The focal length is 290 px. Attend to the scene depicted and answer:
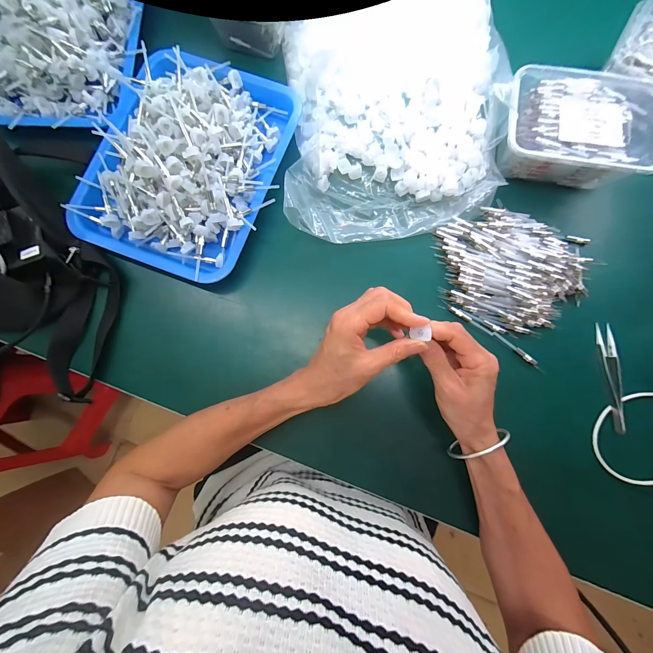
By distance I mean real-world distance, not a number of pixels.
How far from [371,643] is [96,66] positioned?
673 mm

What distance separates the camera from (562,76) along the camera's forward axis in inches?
13.54

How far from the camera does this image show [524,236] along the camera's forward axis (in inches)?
14.08

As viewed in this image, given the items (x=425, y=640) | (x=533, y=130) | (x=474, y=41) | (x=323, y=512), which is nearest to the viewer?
(x=425, y=640)

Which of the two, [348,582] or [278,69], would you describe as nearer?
[348,582]

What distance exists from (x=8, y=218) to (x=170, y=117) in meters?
0.221

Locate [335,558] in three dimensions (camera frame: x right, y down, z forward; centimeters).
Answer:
(0.7, 18.0, 22.4)

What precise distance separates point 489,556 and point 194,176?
1.711 ft

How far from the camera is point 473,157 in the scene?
0.377 m

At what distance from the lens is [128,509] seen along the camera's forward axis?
0.774 ft

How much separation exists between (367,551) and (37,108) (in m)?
0.650

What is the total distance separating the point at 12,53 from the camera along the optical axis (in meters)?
0.370

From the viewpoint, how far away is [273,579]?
199 millimetres

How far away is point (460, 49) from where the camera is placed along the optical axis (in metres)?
0.402

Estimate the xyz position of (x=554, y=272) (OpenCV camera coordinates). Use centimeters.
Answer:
(27.1, -6.4, 34.3)

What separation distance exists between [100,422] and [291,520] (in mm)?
1013

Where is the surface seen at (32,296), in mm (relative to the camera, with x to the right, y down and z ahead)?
(-357, -37, 350)

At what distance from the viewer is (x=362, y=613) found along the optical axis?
19.4 centimetres

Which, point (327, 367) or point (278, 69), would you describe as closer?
point (327, 367)

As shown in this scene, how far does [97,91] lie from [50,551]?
526mm

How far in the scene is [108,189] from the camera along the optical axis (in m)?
0.346

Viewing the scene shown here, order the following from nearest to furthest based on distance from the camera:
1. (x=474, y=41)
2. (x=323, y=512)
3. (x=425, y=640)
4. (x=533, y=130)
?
(x=425, y=640) < (x=323, y=512) < (x=533, y=130) < (x=474, y=41)
